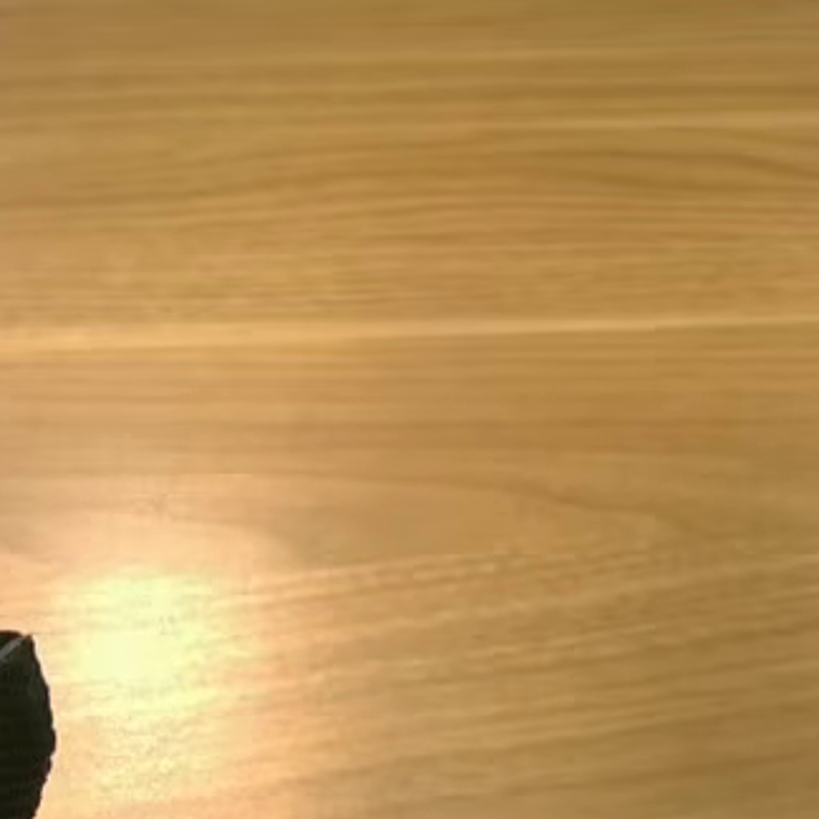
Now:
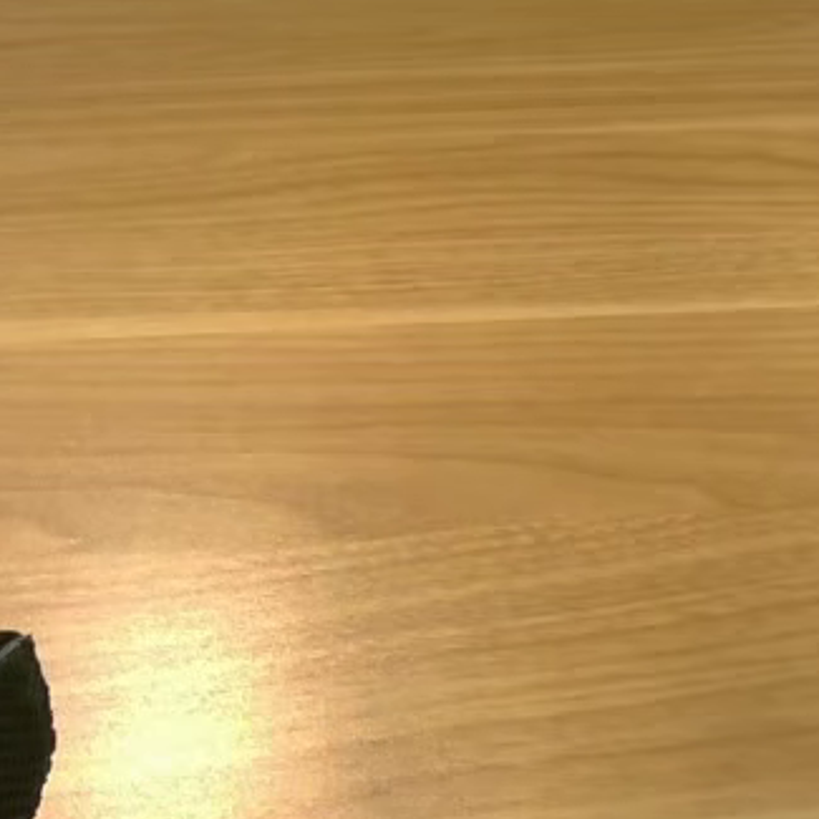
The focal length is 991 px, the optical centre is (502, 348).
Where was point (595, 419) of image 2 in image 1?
[560, 442]
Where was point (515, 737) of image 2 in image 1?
[474, 768]
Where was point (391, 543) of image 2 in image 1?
[359, 570]
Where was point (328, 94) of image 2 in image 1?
[301, 79]
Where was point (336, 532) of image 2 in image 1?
[305, 559]
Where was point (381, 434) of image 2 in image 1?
[351, 456]
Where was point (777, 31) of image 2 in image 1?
[757, 16]
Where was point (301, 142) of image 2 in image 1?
[272, 133]
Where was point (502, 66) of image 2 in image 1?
[478, 51]
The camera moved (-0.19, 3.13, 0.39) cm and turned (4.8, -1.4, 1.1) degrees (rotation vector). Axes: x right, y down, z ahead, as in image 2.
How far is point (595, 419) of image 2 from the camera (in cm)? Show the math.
Same point in image 1: (560, 442)
Lens distortion: small
Corrected for the turn = (560, 442) rotated by (-4.8, 1.4, -1.1) degrees = (588, 525)
Parallax in y = 525 - 419 = 106 px
Pixels from centre = 525 - 348 = 177 px
Depth = (focal length * move down - pixels from centre * move ahead) / parallax = (991 * 3.13 - 177 * 0.39) / 106 = (3101.83 - 69.03) / 106 = 3032.8 / 106 = 28.6 cm
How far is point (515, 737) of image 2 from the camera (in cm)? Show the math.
Same point in image 1: (474, 768)
Lens distortion: small
Corrected for the turn = (474, 768) rotated by (-4.8, 1.4, -1.1) degrees = (507, 870)
Parallax in y = 870 - 737 = 133 px
Pixels from centre = 870 - 348 = 522 px
Depth = (focal length * move down - pixels from centre * move ahead) / parallax = (991 * 3.13 - 522 * 0.39) / 133 = (3101.83 - 203.58) / 133 = 2898.25 / 133 = 21.8 cm
